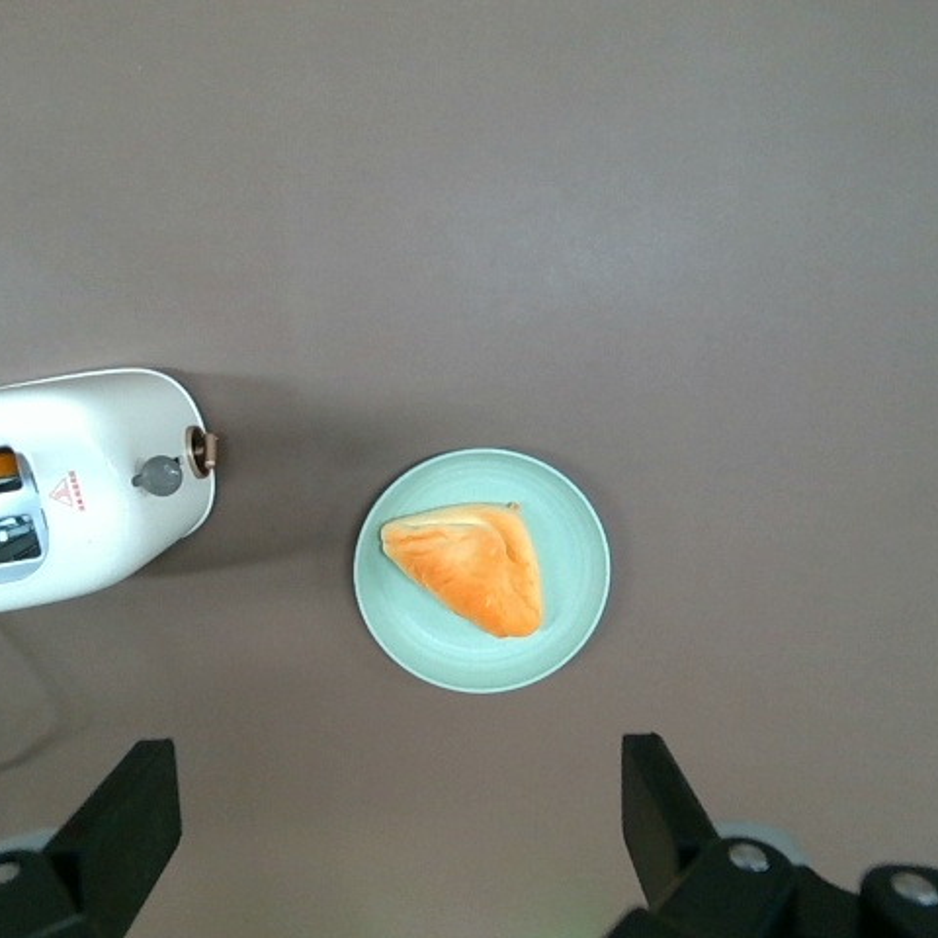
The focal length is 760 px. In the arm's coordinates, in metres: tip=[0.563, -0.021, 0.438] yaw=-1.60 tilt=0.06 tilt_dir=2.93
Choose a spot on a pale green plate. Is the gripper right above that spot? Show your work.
Pale green plate: at (573, 512)
Going straight down, the gripper lands at: (450, 432)
Error right in the picture ≈ 0.095 m
Error up in the picture ≈ -0.064 m
Picture right, in the arm's axes = (cos(yaw), sin(yaw)) = (cos(-1.60), sin(-1.60)) = (-0.029, -1.000)
Picture up, in the arm's axes = (-sin(yaw), cos(yaw)) = (1.000, -0.029)
Move = error right × picture right + error up × picture up = 0.095 × (-0.029, -1.000) + (-0.064) × (1.000, -0.029) = (-0.067, -0.093) m
Target = tip + move = (0.563, -0.021) + (-0.067, -0.093) = (0.496, -0.114) m
Distance to move = √((-0.067)² + (-0.093)²) = 0.115 m
Lined up (within 0.02 m)? 0.115 ≥ 0.02, so no
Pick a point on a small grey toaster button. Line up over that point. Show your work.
Small grey toaster button: at (157, 475)
Going straight down, the gripper lands at: (450, 432)
Error right in the picture ≈ -0.170 m
Error up in the picture ≈ 0.000 m
Picture right, in the arm's axes = (cos(yaw), sin(yaw)) = (cos(-1.60), sin(-1.60)) = (-0.029, -1.000)
Picture up, in the arm's axes = (-sin(yaw), cos(yaw)) = (1.000, -0.029)
Move = error right × picture right + error up × picture up = -0.170 × (-0.029, -1.000) + 0.000 × (1.000, -0.029) = (0.005, 0.170) m
Target = tip + move = (0.563, -0.021) + (0.005, 0.170) = (0.568, 0.149) m
Distance to move = √(0.005² + 0.170²) = 0.170 m
Lined up already (within 0.02 m)? 0.170 ≥ 0.02, so no
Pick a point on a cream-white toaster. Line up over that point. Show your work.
Cream-white toaster: at (96, 516)
Going straight down, the gripper lands at: (450, 432)
Error right in the picture ≈ -0.201 m
Error up in the picture ≈ -0.021 m
Picture right, in the arm's axes = (cos(yaw), sin(yaw)) = (cos(-1.60), sin(-1.60)) = (-0.029, -1.000)
Picture up, in the arm's axes = (-sin(yaw), cos(yaw)) = (1.000, -0.029)
Move = error right × picture right + error up × picture up = -0.201 × (-0.029, -1.000) + (-0.021) × (1.000, -0.029) = (-0.015, 0.202) m
Target = tip + move = (0.563, -0.021) + (-0.015, 0.202) = (0.548, 0.181) m
Distance to move = √((-0.015)² + 0.202²) = 0.203 m
Lined up already (within 0.02 m)? 0.203 ≥ 0.02, so no
